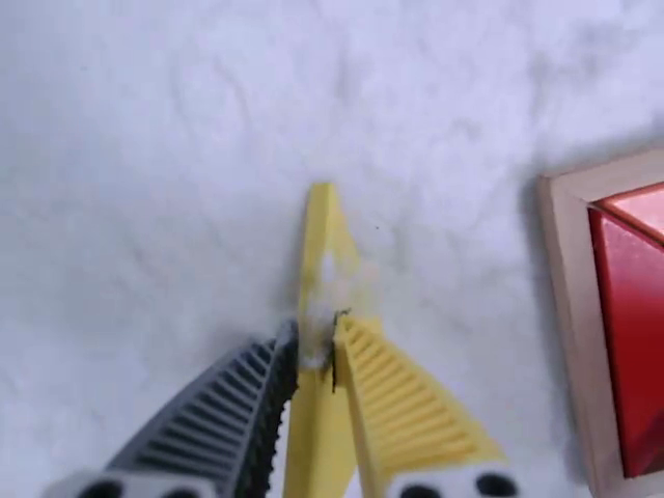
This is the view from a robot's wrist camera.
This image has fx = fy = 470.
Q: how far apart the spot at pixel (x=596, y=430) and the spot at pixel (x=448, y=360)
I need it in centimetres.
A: About 4.1 centimetres
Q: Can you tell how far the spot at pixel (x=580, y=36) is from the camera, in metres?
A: About 0.111 metres
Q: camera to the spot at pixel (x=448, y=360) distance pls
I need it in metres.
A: About 0.142 metres
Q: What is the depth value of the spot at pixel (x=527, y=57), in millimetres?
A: About 114 millimetres
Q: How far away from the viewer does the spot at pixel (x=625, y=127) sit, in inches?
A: About 4.6 inches
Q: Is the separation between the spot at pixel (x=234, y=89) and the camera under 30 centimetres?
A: Yes
